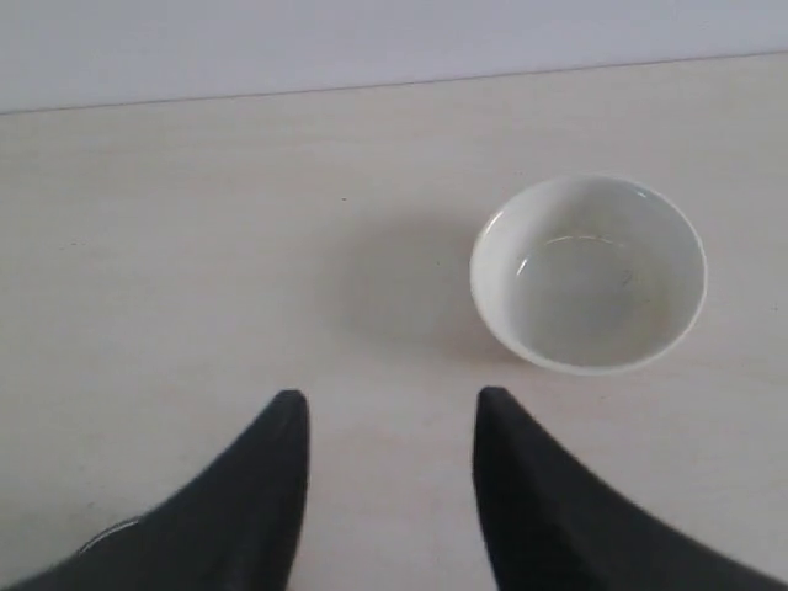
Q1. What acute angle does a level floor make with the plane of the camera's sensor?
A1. 29°

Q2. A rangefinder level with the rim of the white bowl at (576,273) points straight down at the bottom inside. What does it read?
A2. 5.6 cm

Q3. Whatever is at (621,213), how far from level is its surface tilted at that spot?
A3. 63°

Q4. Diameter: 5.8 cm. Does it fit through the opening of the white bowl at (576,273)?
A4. Yes

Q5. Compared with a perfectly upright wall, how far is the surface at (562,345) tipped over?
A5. 89°

